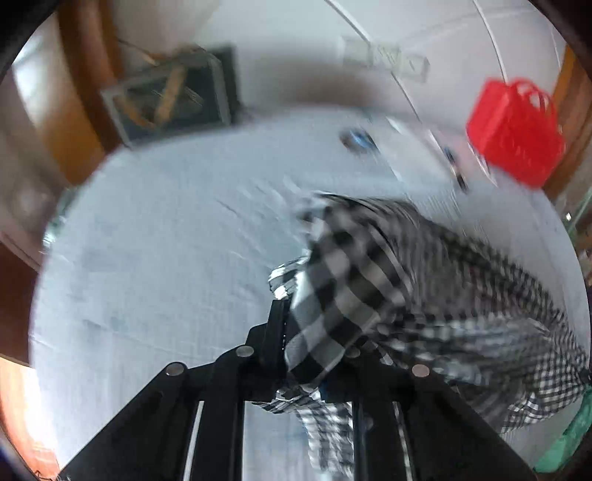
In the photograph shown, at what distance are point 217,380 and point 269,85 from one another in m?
0.681

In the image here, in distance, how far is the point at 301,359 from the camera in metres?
0.080

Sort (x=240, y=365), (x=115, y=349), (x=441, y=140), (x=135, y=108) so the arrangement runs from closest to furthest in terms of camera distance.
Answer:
(x=240, y=365) < (x=115, y=349) < (x=135, y=108) < (x=441, y=140)

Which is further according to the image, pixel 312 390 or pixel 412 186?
pixel 412 186

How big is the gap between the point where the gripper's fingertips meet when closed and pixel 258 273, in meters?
0.144

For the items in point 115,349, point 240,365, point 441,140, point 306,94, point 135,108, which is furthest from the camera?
point 306,94

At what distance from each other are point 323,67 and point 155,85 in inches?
17.01

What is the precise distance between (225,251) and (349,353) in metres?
0.229

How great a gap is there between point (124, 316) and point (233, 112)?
41.0cm

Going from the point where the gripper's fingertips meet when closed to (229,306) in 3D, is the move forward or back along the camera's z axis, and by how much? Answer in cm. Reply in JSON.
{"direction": "forward", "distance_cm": 11.6}

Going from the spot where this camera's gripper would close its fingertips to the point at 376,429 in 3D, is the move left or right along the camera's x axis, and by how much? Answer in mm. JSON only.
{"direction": "right", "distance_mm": 22}

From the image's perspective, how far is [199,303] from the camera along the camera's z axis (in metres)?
0.247

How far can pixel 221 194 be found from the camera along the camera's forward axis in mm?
329

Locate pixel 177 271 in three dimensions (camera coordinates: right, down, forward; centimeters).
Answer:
(-15.1, 2.7, 26.5)

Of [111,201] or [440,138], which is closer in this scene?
[111,201]

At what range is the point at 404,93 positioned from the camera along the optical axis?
508 mm

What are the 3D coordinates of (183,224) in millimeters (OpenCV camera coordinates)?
(-160, -38, 301)

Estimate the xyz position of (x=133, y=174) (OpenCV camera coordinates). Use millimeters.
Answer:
(-331, -156, 363)

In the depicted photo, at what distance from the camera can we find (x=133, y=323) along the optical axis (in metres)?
0.228

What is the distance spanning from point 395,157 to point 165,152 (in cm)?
46.6

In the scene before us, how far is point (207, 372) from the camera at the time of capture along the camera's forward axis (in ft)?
0.234

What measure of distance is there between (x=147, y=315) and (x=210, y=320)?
0.290 feet

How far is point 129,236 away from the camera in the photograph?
11.43 inches

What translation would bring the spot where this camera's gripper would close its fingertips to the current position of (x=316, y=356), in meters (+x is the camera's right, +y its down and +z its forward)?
(0.008, 0.005, -0.050)

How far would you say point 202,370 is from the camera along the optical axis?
0.236ft

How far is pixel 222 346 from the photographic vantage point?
0.224 m
